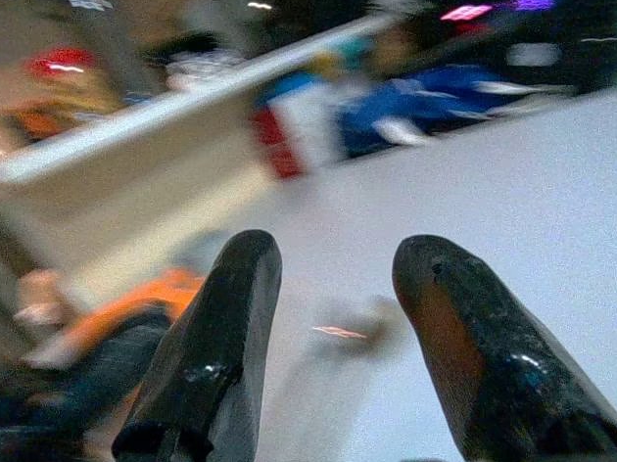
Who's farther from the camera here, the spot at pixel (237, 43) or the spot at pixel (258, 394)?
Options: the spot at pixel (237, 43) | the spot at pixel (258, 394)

the spot at pixel (237, 43)

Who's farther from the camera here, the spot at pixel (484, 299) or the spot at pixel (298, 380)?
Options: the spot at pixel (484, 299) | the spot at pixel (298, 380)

the spot at pixel (298, 380)

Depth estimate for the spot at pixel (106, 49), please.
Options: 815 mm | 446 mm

815 mm

